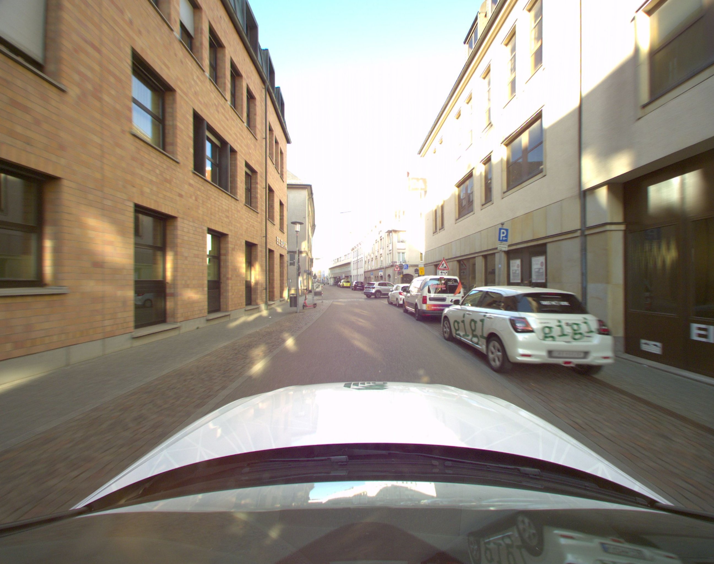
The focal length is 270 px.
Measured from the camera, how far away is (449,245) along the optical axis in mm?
16759

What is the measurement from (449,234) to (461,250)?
2.07 metres

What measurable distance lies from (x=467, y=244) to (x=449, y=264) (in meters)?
2.72

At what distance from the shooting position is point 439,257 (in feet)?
61.2

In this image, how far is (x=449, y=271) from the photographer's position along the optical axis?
16764 millimetres

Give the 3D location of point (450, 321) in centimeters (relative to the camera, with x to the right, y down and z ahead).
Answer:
(224, 102, 676)

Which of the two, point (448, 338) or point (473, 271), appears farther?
point (473, 271)

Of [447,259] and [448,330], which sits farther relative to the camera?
[447,259]

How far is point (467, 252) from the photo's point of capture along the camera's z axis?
14175mm

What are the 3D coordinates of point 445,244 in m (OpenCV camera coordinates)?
(5.45, -2.30, 17.48)

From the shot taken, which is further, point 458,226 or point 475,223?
point 458,226

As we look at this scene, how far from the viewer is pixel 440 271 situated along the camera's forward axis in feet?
54.0

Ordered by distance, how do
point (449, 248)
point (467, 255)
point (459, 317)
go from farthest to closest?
point (449, 248) → point (467, 255) → point (459, 317)

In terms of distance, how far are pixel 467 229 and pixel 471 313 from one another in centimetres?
979

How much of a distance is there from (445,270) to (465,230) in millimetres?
2889

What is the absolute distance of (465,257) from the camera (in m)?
14.4

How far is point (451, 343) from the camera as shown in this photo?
21.7 feet

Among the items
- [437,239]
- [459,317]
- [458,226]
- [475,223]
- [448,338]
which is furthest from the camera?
[437,239]

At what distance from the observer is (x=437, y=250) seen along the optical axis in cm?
1908

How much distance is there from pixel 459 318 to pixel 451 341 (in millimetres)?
860

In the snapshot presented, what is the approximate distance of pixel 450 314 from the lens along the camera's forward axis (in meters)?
6.79

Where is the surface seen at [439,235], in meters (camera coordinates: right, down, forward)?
(5.40, -3.10, 18.64)

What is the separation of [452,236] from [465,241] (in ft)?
6.09
